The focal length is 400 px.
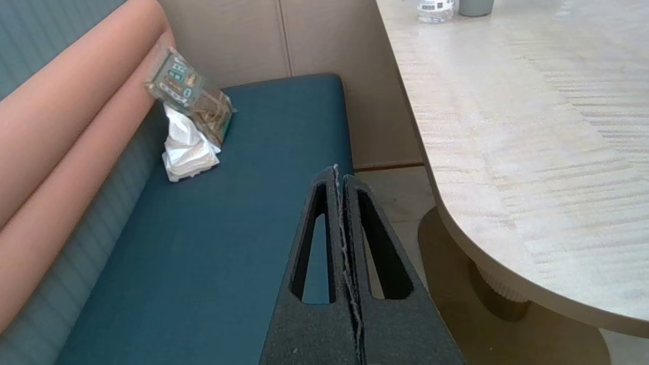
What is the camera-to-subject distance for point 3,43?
577 mm

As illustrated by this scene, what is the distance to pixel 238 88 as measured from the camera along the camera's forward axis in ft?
4.348

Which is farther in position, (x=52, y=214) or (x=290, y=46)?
(x=290, y=46)

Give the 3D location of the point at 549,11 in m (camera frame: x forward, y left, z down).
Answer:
(0.773, -0.412, -0.312)

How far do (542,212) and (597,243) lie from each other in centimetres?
4.8

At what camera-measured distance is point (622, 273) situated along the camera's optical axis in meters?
0.313

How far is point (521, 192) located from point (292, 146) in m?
0.680

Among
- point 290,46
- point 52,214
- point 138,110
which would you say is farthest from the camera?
point 290,46

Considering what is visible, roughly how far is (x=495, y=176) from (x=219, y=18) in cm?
112.2

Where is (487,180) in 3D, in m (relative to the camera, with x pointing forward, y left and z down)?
(0.413, -0.162, -0.002)

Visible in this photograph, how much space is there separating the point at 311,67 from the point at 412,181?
1.804 feet

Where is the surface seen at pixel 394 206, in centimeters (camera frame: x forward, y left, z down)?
(140.5, -24.0, 8.4)

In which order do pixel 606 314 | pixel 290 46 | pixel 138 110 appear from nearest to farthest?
1. pixel 606 314
2. pixel 138 110
3. pixel 290 46

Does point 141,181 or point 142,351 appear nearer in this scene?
point 142,351

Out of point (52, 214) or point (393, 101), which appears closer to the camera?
point (52, 214)

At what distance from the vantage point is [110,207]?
0.790 m

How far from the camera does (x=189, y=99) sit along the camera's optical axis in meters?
0.992

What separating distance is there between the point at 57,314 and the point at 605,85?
0.859 m

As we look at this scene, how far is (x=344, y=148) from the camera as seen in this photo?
1.015m

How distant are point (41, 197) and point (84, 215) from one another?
0.469 ft

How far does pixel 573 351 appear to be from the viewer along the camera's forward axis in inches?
37.00

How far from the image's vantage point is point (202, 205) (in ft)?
2.829

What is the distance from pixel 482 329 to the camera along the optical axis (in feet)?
3.289
